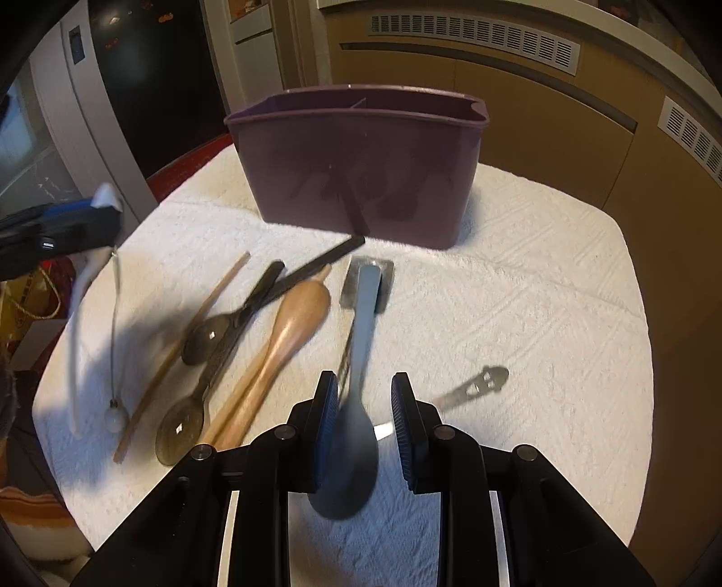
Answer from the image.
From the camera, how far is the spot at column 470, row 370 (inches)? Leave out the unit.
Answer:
6.1
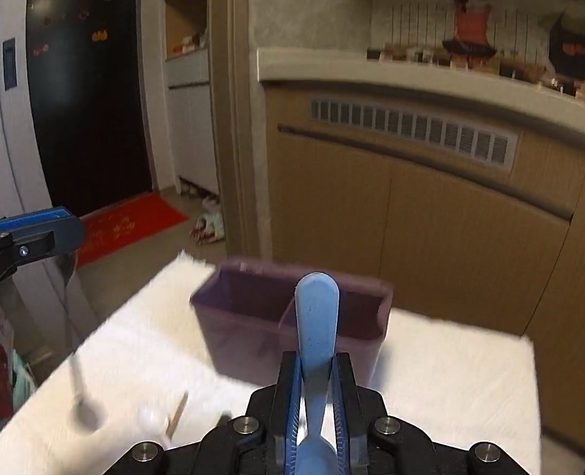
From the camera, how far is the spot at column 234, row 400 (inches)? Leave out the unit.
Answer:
12.7
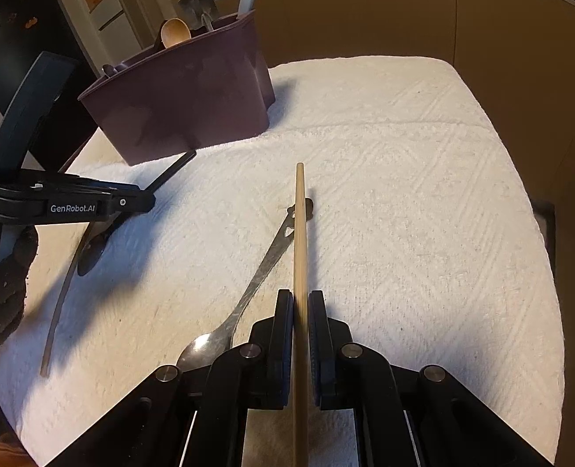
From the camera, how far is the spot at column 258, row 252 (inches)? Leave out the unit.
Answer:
6.6
